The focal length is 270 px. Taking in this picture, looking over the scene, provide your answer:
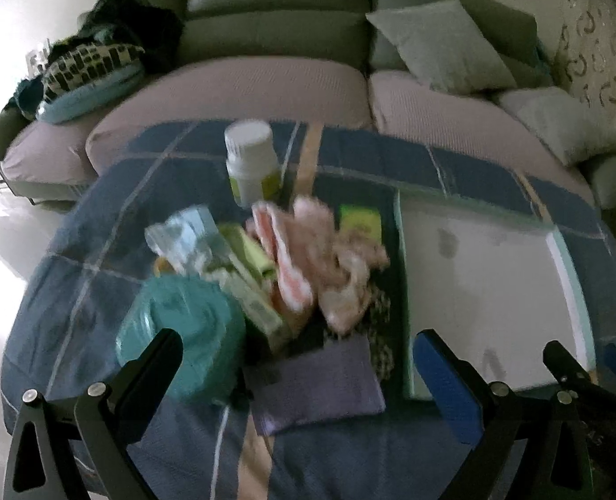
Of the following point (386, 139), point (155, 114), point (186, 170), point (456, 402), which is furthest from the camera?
point (155, 114)

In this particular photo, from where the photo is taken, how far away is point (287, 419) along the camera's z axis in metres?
0.177

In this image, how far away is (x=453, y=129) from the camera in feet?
1.633

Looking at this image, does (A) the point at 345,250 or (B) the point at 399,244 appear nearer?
(A) the point at 345,250

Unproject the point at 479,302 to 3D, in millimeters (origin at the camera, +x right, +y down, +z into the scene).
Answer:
(185, 56, 249)

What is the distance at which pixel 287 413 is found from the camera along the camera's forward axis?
0.179 m

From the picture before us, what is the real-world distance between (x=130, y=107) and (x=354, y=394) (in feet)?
2.621

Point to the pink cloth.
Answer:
[292, 254]

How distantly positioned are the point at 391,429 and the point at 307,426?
0.227 feet

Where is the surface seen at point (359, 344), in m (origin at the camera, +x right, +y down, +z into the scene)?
(0.039, 0.070, 0.194)

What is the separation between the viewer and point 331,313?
0.191 meters

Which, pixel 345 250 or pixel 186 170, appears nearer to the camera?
pixel 345 250

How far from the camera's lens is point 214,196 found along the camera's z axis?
12.84 inches

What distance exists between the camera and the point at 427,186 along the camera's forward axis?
352mm

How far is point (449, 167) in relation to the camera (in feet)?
1.281

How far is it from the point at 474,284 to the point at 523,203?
24.1cm

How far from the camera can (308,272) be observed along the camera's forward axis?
208mm

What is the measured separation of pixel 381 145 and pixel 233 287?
335 mm
